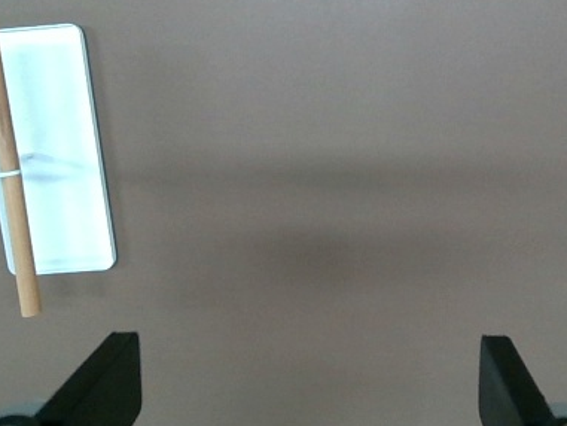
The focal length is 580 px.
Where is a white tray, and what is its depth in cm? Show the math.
Location: (43, 55)
Opposite edges: (39, 27), (76, 271)
Apparent size = √((76 − 39)² + (271 − 27)²) = 247 px
Actual size ≈ 23.7 cm
Distance = focal length × actual size / apparent size = 580 × 23.7 / 247 = 55.7 cm
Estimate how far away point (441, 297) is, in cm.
57.0
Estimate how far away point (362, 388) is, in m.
0.58
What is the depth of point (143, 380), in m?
0.59
